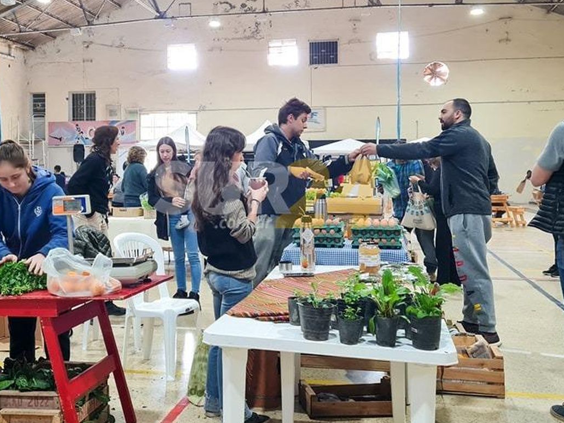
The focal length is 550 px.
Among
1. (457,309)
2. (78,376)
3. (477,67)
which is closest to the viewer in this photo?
(78,376)

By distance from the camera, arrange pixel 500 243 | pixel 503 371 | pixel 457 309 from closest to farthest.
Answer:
pixel 503 371, pixel 457 309, pixel 500 243

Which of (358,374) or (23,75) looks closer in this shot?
(358,374)

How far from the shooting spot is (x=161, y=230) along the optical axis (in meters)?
5.27

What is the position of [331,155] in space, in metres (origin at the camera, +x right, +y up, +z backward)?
(1.19, 1.36, -13.42)

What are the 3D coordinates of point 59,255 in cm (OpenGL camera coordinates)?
(-90, -18, -222)

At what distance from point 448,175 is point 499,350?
1228 mm

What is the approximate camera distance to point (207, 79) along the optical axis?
18.0 metres

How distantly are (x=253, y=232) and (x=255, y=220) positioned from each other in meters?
0.07

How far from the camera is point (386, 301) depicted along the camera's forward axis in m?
1.70

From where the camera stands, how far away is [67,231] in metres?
2.60

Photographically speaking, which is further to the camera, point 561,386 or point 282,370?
point 561,386

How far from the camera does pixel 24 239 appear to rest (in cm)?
273

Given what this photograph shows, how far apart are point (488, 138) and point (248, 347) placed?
16.2 meters

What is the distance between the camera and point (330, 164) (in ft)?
15.3

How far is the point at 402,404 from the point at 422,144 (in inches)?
72.8

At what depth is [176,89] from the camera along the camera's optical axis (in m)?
18.2

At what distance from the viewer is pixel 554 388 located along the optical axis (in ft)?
10.5

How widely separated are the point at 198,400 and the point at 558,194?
81.3 inches

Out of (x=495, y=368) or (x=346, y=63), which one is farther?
(x=346, y=63)

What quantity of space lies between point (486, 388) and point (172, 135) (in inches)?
364

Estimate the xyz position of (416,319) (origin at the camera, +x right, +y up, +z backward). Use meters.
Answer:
(0.39, -0.31, -1.63)

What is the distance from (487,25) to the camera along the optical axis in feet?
54.3
